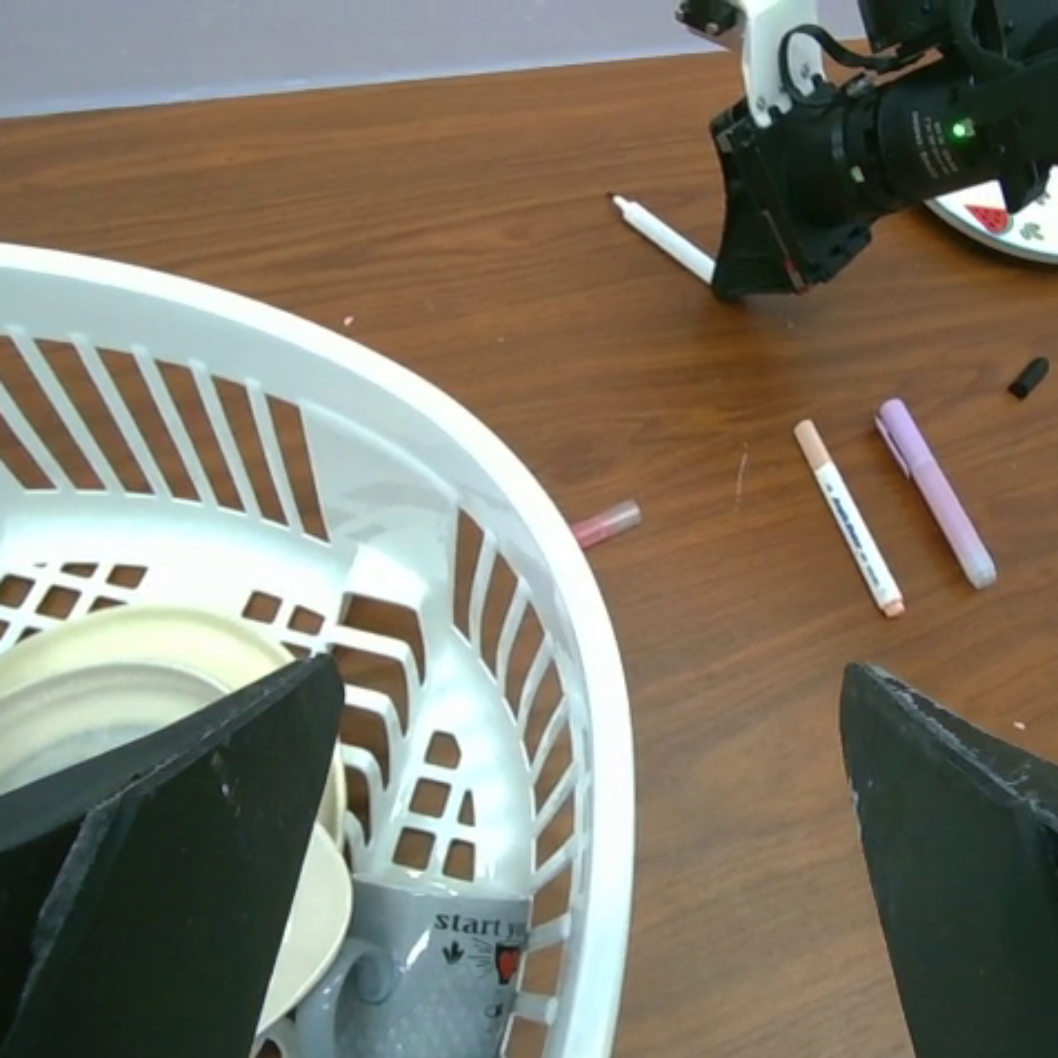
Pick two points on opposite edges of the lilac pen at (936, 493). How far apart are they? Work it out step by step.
Real size ≈ 11.9 cm
Edge pixels: (882, 402), (991, 584)
Apparent size = sqrt((991 - 882)^2 + (584 - 402)^2) = 212 px
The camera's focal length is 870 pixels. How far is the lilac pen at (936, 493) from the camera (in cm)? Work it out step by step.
Depth = focal length * real size / apparent size = 870 * 11.9 / 212 = 48.8 cm
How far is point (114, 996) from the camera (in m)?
0.084
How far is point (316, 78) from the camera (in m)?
0.584
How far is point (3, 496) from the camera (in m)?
0.391
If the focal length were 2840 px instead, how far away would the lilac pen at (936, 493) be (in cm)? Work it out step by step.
Depth = focal length * real size / apparent size = 2840 * 11.9 / 212 = 159.4 cm
